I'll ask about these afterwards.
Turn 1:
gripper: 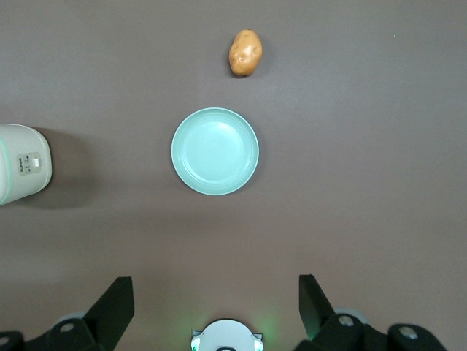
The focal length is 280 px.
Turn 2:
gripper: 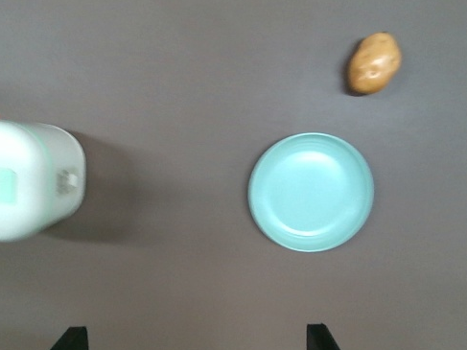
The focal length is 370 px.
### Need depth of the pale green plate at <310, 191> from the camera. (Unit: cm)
approx. 61 centimetres

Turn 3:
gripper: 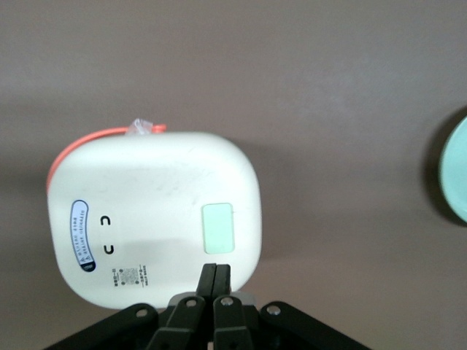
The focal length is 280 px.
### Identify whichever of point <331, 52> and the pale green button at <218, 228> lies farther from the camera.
point <331, 52>

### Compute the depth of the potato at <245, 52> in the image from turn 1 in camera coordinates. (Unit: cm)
approx. 56 centimetres

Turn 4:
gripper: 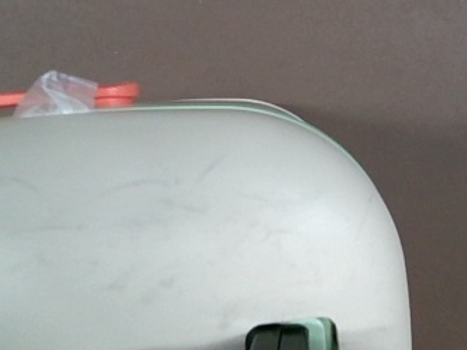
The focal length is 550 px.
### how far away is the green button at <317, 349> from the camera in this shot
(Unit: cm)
approx. 15 centimetres

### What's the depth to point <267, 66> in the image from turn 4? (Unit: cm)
approx. 30 centimetres

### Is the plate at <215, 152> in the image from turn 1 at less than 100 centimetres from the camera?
yes

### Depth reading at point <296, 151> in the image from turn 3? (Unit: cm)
approx. 40 centimetres

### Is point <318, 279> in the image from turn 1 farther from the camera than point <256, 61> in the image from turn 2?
yes

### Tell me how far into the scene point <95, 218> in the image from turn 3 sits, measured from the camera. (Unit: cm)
approx. 22 centimetres

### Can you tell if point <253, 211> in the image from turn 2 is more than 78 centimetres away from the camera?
no

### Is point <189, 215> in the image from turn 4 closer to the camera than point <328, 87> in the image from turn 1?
yes

